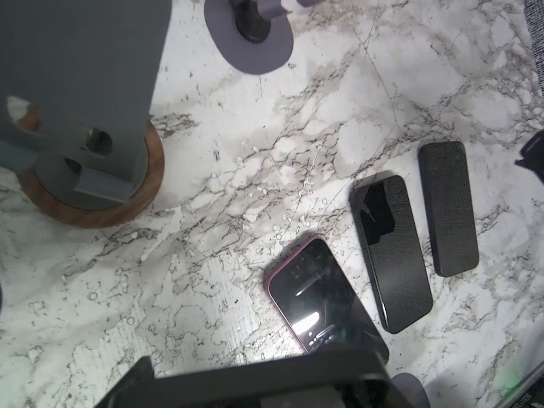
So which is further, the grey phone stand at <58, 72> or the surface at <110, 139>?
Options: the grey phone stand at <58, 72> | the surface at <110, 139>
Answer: the surface at <110, 139>
